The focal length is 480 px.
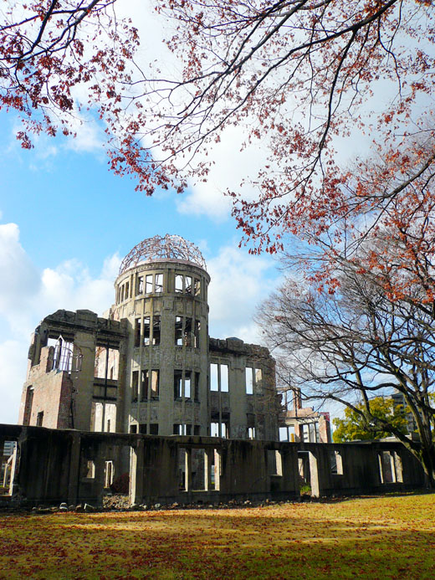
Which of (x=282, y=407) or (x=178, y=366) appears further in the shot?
(x=282, y=407)

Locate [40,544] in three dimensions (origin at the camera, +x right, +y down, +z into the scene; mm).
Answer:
(-3372, 4846, 9141)

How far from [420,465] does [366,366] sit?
1264 centimetres

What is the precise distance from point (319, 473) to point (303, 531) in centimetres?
1380

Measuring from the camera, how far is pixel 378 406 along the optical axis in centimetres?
3916

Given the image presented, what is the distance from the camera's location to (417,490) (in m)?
26.3

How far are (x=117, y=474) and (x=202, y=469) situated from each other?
22.3 ft

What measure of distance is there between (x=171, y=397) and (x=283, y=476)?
36.6 ft

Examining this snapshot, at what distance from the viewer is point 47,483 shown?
674 inches

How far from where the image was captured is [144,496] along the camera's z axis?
18.7 metres

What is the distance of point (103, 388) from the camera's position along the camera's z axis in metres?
33.4

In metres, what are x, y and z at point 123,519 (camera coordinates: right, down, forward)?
(-2.71, 6.61, 13.83)

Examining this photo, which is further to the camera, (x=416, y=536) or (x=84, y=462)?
(x=84, y=462)

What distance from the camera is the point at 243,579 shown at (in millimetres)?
6609

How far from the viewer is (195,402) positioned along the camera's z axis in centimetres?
3334

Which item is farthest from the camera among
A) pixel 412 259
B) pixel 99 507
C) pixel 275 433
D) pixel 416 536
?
pixel 275 433

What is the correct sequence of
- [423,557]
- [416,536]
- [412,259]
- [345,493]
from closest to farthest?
[423,557]
[416,536]
[412,259]
[345,493]

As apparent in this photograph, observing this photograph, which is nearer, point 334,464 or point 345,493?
point 345,493

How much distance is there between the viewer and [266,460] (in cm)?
2306

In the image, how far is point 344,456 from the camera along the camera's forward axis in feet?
84.1

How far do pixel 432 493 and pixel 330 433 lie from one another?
63.7 ft

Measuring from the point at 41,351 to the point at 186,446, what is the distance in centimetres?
1503

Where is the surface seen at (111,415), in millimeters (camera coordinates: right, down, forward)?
(-7453, 8837, 33781)
